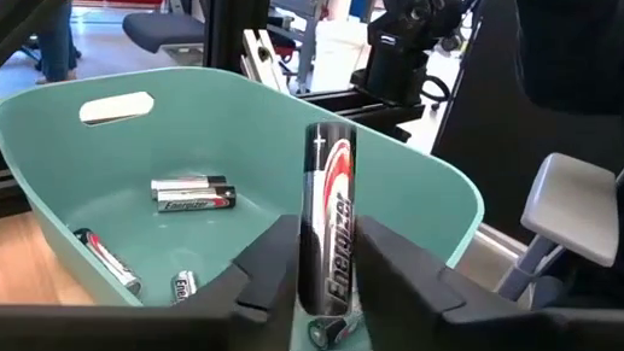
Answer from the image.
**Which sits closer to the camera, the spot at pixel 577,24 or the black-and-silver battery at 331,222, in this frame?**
The black-and-silver battery at 331,222 sits closer.

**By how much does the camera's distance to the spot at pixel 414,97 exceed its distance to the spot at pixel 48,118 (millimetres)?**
Depth difference is 274 mm.

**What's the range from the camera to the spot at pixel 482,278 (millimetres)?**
I'd say 1448 mm.

